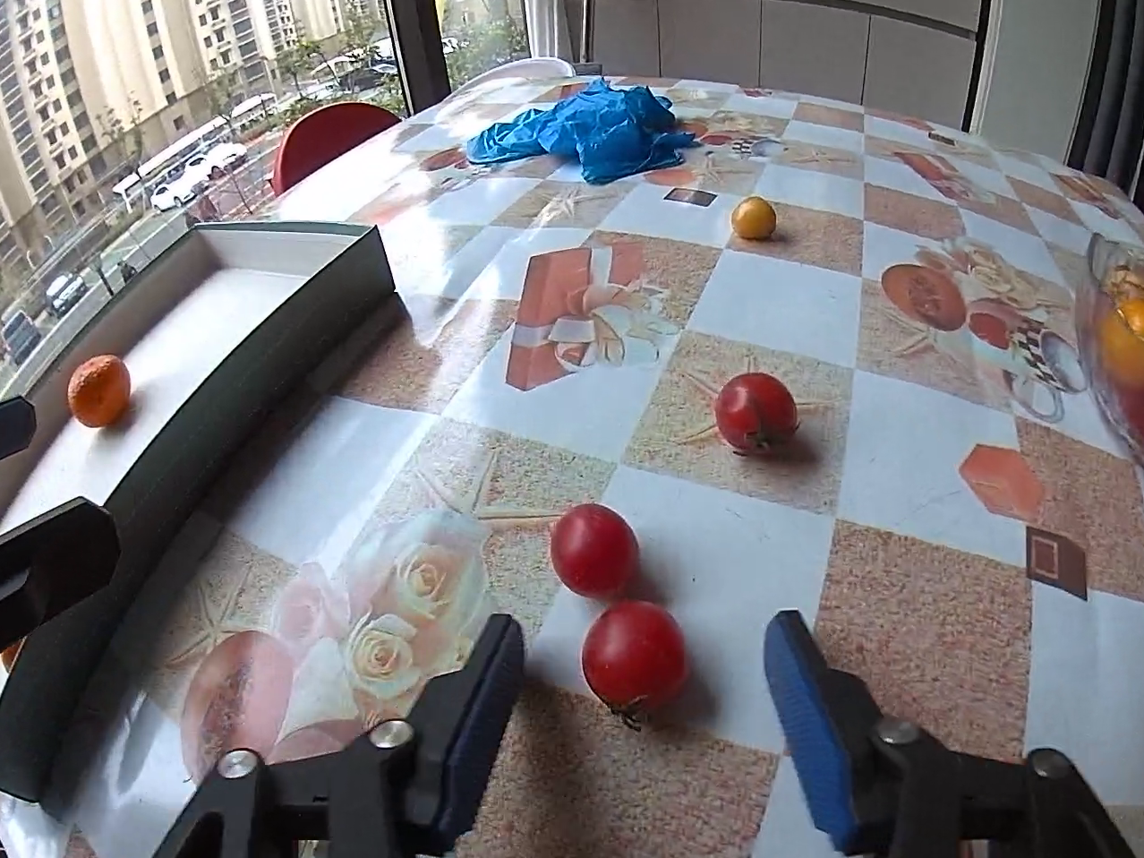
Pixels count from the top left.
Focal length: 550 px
Measuring x from the photo's centre, increasing to the left, is the orange fruit near (752, 218)'s horizontal error negative or positive?
Negative
If rows were numbered upward starting from the bottom edge, which of the orange fruit near (752, 218) or the tomato near (593, 545) would be in a lower-numbered row?
The tomato
If the photo were rotated 90 degrees clockwise, which would be further right: the tomato near (593, 545) or the orange fruit near (752, 218)?
The orange fruit
